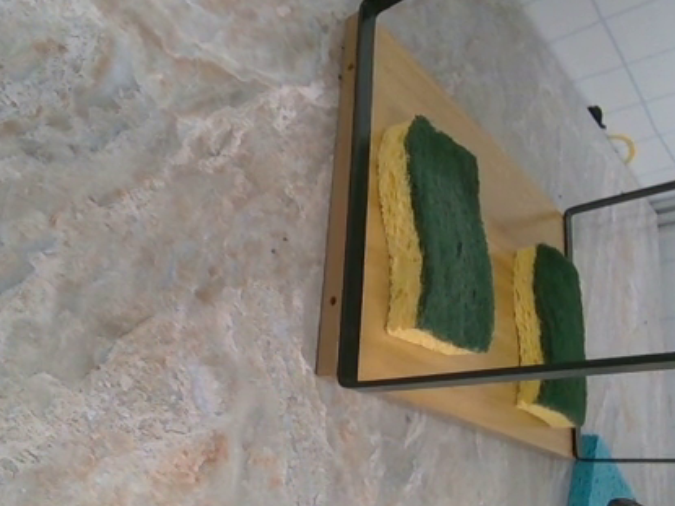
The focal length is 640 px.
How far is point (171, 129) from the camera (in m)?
0.243
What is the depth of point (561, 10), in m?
0.605
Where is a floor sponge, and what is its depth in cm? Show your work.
Position in the image: (439, 270)
Endpoints: (429, 120), (443, 352)
Size in pixels = √((443 - 429)² + (352 - 120)²) = 232 px
Actual size ≈ 11.8 cm
Distance from the camera = focal length · actual size / size in pixels = 640 · 11.8 / 232 = 32.6 cm
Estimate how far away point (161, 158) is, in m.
0.238
